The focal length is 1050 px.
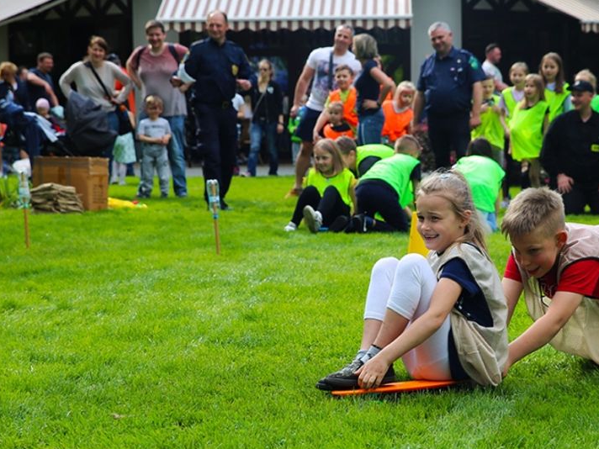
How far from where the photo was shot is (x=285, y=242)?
976 cm

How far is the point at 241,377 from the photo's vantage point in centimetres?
500

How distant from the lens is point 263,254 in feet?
29.5

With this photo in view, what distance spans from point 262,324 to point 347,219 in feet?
14.7

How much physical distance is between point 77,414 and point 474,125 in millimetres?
8742

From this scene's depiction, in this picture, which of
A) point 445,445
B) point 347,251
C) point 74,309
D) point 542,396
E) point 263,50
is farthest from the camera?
point 263,50

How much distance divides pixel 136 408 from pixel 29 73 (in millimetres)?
13718

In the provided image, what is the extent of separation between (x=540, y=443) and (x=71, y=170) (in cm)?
951

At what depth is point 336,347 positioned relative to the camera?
18.3ft

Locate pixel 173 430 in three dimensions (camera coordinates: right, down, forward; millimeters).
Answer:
(-495, 815, 4176)

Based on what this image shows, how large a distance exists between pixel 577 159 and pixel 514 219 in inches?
323

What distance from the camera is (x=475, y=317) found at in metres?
4.59

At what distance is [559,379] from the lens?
491cm

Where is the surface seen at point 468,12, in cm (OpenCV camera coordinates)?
(401, -506, 2475)

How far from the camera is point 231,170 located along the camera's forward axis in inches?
520

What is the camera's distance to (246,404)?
4.52m

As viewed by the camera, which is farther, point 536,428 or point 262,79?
point 262,79

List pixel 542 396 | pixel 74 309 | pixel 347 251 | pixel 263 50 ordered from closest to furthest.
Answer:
pixel 542 396, pixel 74 309, pixel 347 251, pixel 263 50

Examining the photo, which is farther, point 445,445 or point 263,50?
point 263,50

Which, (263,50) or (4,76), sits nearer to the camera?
(4,76)

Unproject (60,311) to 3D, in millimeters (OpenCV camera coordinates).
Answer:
(-1510, 552, 6755)

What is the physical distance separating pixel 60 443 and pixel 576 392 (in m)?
2.23

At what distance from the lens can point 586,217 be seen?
11981 millimetres
